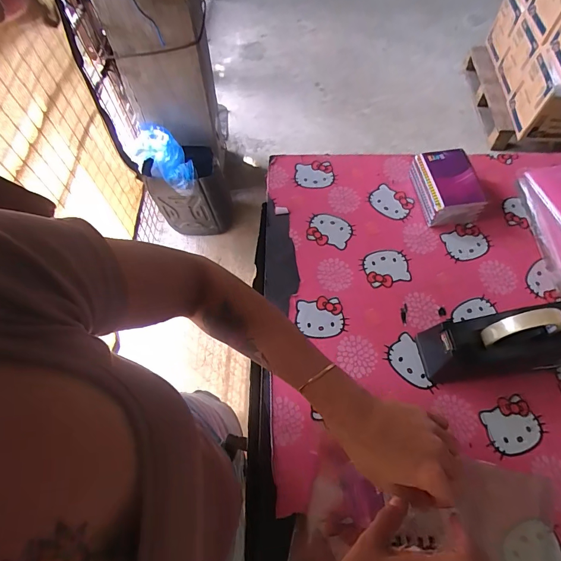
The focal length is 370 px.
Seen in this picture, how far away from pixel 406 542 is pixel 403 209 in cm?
55.7

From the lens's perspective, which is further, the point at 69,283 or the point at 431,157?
the point at 431,157

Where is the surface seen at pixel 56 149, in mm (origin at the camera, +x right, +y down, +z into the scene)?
(-629, -366, 1036)

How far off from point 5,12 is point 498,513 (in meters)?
1.214

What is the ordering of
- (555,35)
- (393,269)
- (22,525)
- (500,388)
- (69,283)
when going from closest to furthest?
(22,525)
(69,283)
(500,388)
(393,269)
(555,35)

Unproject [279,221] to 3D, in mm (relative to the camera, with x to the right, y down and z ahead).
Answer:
(-4, -111, 718)

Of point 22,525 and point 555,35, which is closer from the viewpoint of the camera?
point 22,525

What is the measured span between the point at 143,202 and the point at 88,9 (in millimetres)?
700

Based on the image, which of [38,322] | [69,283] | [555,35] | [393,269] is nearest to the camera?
[38,322]

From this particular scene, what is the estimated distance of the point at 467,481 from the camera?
50.5cm

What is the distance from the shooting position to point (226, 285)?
0.398 meters

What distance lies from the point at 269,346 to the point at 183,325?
118.0 centimetres

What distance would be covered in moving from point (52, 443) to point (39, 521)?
38 mm

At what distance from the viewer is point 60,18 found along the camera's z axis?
1045 mm

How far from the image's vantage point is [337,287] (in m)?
0.648

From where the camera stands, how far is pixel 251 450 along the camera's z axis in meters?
0.564

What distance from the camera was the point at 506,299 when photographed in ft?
2.111

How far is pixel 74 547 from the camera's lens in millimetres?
190

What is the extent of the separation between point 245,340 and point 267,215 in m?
0.379

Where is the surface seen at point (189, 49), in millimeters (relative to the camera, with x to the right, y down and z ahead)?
(-315, -790, 1299)

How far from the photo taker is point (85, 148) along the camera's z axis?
3.918ft

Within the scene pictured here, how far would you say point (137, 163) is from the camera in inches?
59.46

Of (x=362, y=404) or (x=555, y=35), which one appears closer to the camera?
(x=362, y=404)
